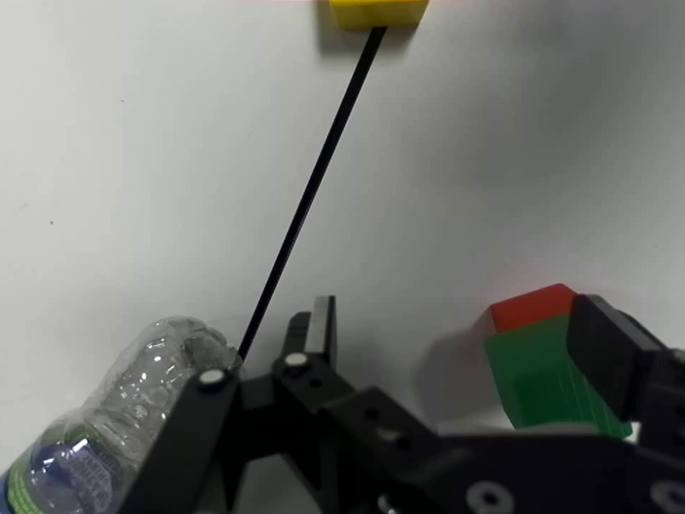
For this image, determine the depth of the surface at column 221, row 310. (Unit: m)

Approximately 0.325 m.

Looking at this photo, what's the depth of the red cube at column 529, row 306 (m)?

Approximately 0.304 m.

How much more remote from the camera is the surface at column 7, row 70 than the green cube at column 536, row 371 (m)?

Approximately 0.044 m.

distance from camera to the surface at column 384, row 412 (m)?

Approximately 0.093 m.

